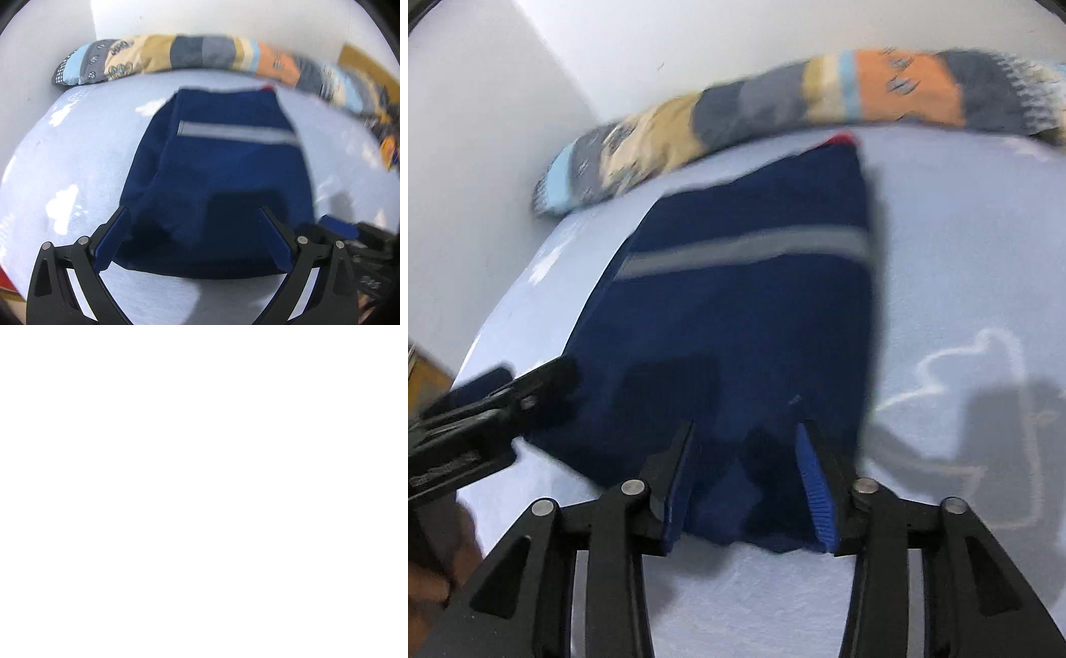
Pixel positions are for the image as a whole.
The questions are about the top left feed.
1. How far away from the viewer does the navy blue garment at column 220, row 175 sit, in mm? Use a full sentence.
The navy blue garment at column 220, row 175 lies at roughly 179 mm from the camera.
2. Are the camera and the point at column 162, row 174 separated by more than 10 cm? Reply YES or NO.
YES
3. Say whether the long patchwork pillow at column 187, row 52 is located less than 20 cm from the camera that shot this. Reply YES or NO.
NO
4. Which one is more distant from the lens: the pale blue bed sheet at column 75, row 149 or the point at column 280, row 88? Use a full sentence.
Of the two, the pale blue bed sheet at column 75, row 149 and the point at column 280, row 88, the farther is the point at column 280, row 88.
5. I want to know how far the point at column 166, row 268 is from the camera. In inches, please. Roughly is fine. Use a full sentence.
In camera coordinates, the point at column 166, row 268 has a depth of 5 in.
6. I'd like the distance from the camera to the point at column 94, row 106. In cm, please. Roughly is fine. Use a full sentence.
Relative to the camera, the point at column 94, row 106 sits at a depth of 38 cm.
